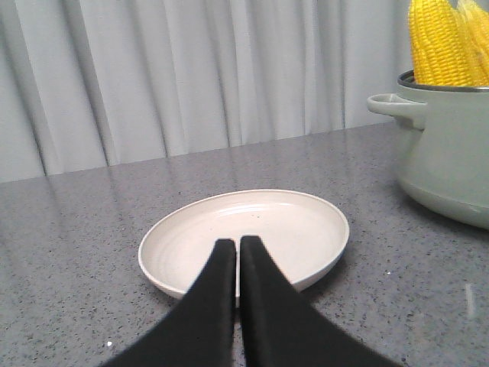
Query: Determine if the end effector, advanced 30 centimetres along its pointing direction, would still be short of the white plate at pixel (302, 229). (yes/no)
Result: no
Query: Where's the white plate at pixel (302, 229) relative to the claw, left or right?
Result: right
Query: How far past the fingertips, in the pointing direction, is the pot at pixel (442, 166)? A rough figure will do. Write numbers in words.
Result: twenty-two centimetres
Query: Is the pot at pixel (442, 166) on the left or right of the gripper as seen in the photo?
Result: right
